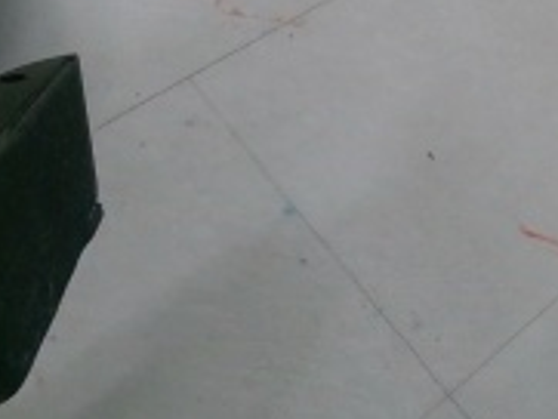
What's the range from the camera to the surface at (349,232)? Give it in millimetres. 147mm
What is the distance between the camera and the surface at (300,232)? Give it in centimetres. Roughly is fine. 15cm
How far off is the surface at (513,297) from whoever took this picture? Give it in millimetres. 142mm
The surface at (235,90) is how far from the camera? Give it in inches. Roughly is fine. 6in
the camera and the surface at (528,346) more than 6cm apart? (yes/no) yes
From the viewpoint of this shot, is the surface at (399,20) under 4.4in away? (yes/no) no
